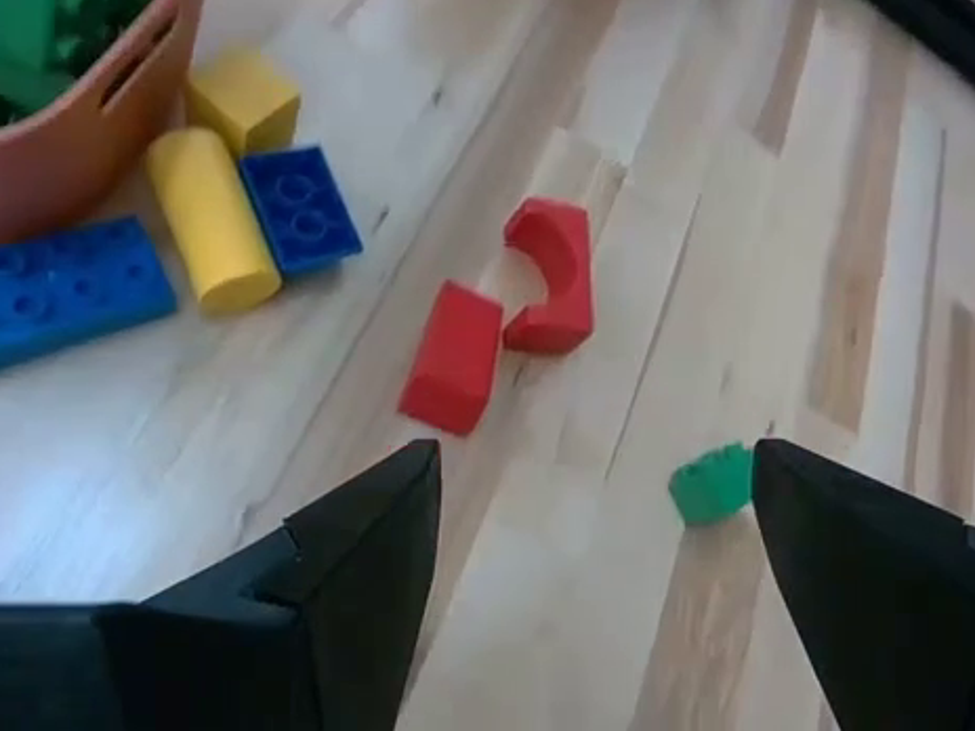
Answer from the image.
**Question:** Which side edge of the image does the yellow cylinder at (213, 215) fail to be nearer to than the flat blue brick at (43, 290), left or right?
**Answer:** left

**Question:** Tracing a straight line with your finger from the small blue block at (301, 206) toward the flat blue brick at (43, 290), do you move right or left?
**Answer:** left

